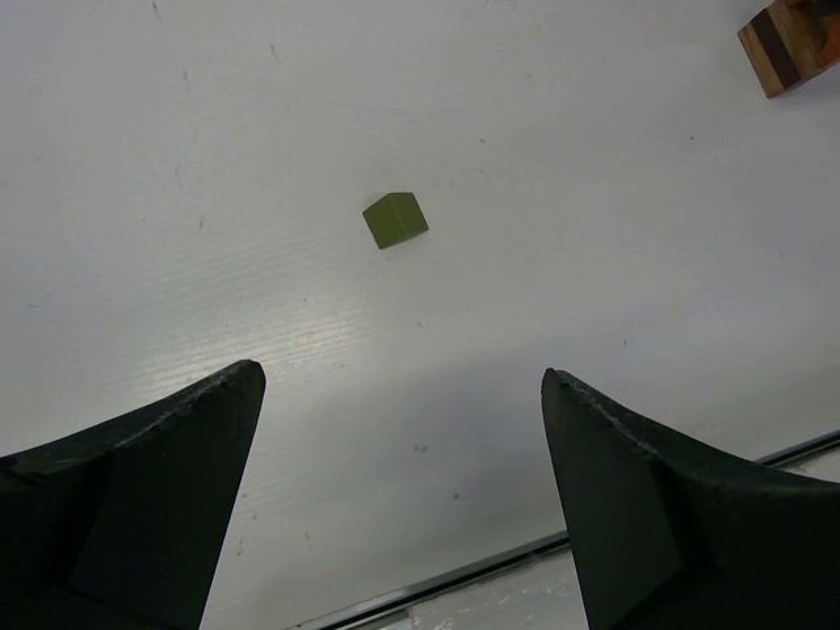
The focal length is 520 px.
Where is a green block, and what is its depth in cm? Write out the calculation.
Position in the image: (395, 219)
Edges: (370, 230), (418, 207)
Size in the image = sqrt((418 - 370)^2 + (230 - 207)^2) = 53 px
Physical size: about 3.7 cm
Depth = focal length * physical size / size in the image = 520 * 3.7 / 53 = 36.3 cm
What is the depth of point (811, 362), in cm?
38.4
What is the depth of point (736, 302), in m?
0.38
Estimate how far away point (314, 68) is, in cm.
36.5
